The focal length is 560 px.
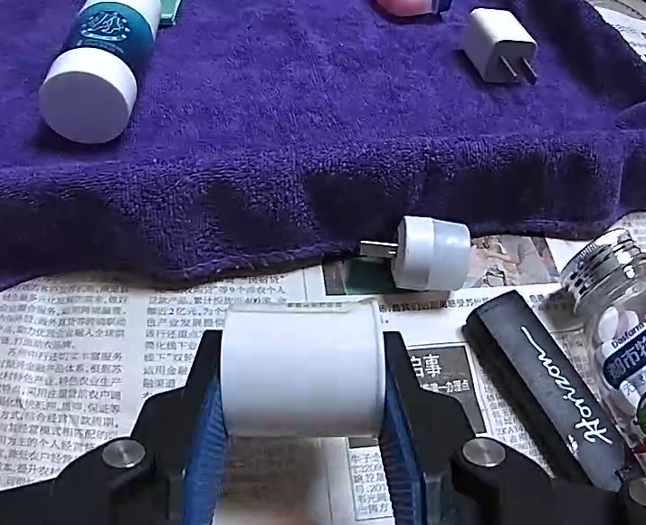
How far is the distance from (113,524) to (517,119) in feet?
0.741

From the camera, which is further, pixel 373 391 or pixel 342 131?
pixel 342 131

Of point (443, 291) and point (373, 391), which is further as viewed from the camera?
point (443, 291)

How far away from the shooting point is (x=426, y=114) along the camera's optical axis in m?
0.224

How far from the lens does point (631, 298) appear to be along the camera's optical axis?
0.499 feet

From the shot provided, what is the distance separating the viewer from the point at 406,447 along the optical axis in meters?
0.083

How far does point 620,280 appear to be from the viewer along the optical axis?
0.511ft

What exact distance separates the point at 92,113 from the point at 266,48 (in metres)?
0.092

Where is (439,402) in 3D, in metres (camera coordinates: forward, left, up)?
(0.093, -0.020, -0.024)

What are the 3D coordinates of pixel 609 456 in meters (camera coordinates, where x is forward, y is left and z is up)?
(0.139, -0.082, -0.057)

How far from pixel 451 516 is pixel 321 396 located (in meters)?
0.035

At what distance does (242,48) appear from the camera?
9.25 inches

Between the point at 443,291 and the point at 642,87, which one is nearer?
the point at 443,291

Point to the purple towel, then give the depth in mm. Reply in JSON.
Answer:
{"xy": [272, 157], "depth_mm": 153}

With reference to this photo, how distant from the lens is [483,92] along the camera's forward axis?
0.240 metres

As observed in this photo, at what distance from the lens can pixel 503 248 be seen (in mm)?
192

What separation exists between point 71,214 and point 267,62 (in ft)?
0.406

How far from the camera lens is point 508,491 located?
69mm
